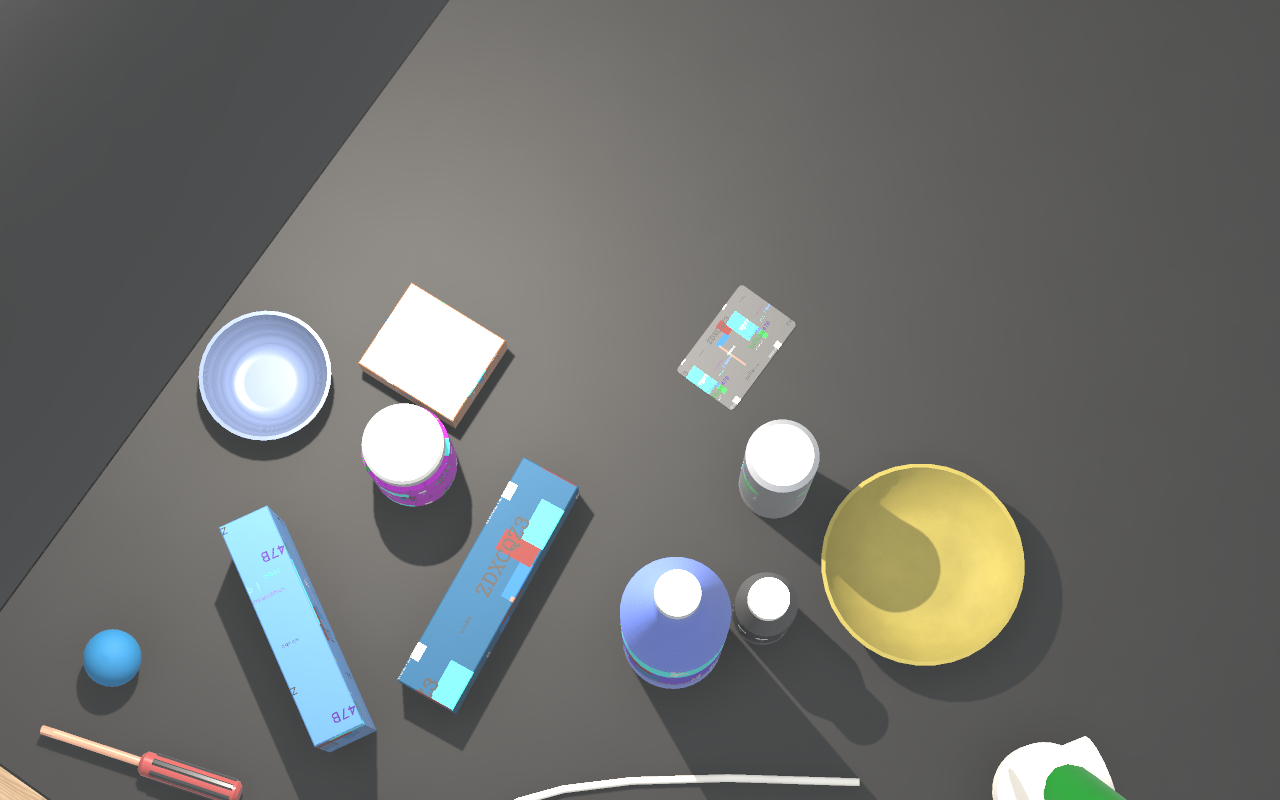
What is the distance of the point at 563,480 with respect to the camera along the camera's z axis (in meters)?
1.77

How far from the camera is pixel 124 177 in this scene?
1.92 m

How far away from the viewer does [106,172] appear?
1.87m

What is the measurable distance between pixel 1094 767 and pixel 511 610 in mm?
444

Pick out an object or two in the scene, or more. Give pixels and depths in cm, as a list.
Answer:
- jar [409, 454]: 171.3 cm
- can [778, 468]: 167.2 cm

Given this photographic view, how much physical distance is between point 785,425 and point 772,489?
4.7 centimetres

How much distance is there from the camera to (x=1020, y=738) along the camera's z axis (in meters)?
1.77

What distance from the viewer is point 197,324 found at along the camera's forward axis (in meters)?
2.32

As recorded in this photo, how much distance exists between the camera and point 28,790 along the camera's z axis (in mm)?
2581

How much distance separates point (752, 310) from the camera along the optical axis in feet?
6.01

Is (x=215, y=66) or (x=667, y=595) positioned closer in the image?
(x=667, y=595)

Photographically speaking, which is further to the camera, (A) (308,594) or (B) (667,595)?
(A) (308,594)

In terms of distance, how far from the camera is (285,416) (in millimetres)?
1811

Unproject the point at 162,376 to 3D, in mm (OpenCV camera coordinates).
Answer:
(-470, -23, 2317)

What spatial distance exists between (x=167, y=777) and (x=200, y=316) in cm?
67.6

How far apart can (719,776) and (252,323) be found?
1.626 ft

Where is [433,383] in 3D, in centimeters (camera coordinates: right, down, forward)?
(-15.7, -1.3, 179.2)

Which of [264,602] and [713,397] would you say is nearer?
[264,602]
